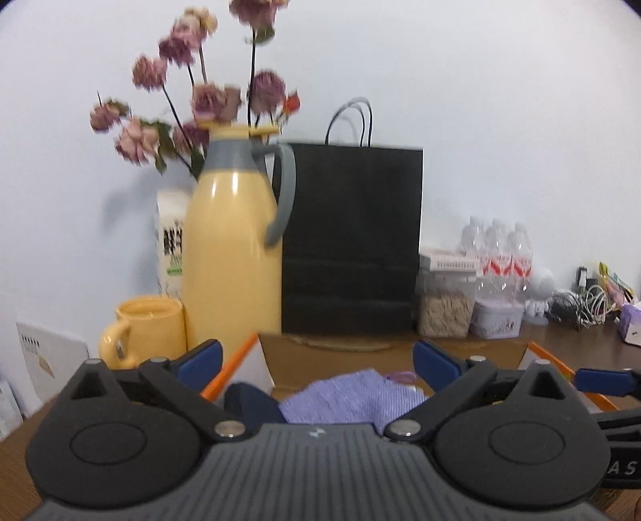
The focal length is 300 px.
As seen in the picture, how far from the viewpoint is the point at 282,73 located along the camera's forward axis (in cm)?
54.7

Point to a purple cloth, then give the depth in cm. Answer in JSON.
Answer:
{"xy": [353, 396], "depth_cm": 20.9}

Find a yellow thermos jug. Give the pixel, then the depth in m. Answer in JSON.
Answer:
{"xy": [232, 240], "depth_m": 0.345}

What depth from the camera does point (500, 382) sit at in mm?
80

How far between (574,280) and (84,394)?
0.970m

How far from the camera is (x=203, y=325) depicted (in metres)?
0.358

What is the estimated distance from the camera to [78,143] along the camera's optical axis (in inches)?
22.12

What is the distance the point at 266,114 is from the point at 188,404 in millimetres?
439

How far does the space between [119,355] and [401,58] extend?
0.760 meters

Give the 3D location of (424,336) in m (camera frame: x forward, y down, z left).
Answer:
(0.507, 0.123, -0.190)

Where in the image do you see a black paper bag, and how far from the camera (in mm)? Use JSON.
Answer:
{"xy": [353, 237], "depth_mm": 494}

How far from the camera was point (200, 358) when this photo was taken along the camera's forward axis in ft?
0.372

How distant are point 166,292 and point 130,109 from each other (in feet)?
1.161

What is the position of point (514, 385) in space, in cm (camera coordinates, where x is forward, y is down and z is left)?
(7.9, 3.9, -6.5)

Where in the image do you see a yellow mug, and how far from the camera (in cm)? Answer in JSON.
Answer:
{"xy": [144, 330], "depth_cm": 31.5}

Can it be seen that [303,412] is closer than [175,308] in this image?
Yes

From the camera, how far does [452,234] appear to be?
603 mm

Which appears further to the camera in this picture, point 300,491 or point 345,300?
point 345,300

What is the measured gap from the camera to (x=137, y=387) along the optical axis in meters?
0.080

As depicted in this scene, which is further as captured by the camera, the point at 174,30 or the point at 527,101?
the point at 527,101

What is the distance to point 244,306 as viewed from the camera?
360mm
